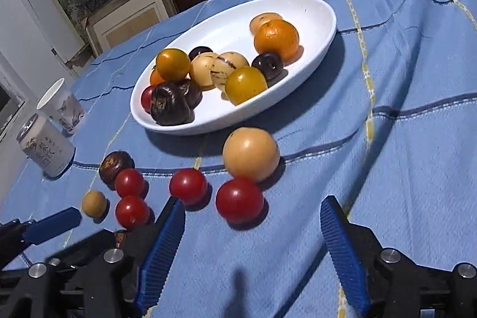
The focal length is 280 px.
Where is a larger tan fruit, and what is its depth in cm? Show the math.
Location: (250, 154)
Edge pixels: (223, 146), (279, 161)
Size in the image = √((279 - 223)² + (161 - 146)²) = 58 px
True size ≈ 4.1 cm
Distance from the camera = focal length · true size / size in the image = 280 · 4.1 / 58 = 19.8 cm
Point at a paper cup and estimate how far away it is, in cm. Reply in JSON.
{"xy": [63, 105], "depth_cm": 39.5}
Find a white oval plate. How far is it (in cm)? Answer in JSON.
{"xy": [314, 34], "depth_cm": 29.8}
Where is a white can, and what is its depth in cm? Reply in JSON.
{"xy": [46, 150], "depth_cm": 32.5}
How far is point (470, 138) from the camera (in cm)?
15.1
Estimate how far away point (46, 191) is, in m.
0.339
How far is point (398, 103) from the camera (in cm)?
18.9
